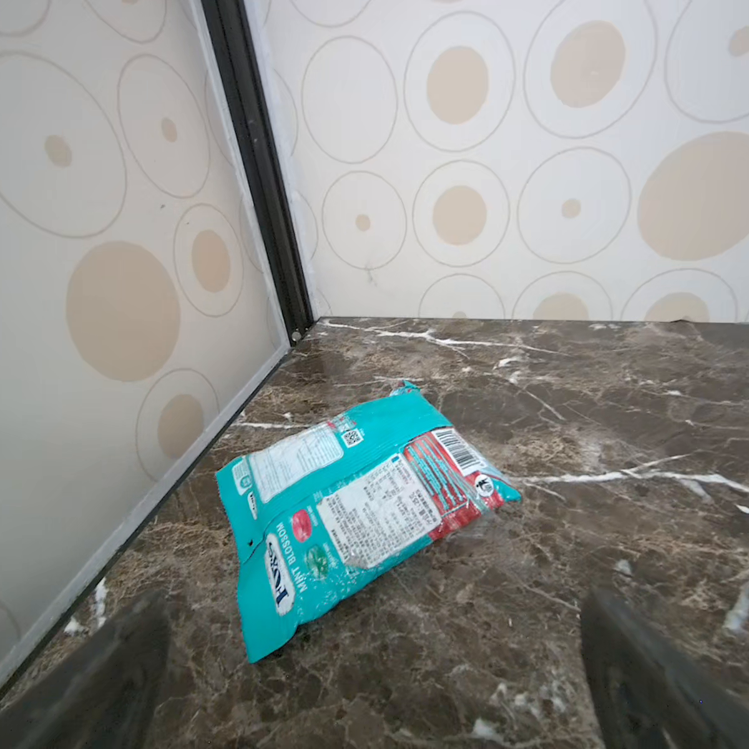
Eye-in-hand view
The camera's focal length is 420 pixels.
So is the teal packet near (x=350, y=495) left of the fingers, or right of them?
left
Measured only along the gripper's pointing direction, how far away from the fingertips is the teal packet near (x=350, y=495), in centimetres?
13 cm
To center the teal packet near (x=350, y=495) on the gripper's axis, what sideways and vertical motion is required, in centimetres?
left 2 cm / down 9 cm
